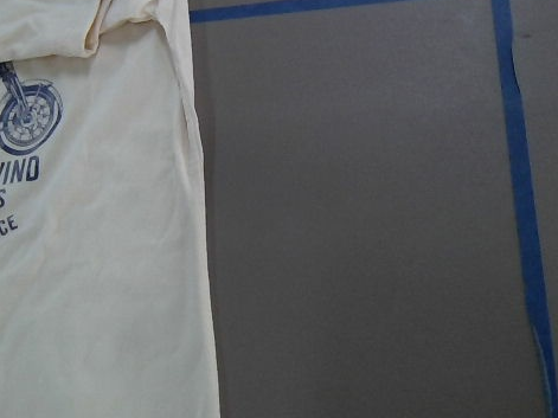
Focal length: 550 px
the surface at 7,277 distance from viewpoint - 0.32 metres.
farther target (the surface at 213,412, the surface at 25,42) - The surface at 25,42.
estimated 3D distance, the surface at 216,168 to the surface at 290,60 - 0.08 metres.
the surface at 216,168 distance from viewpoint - 0.32 metres.
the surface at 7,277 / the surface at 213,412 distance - 0.15 metres.
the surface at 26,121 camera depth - 0.36 metres.
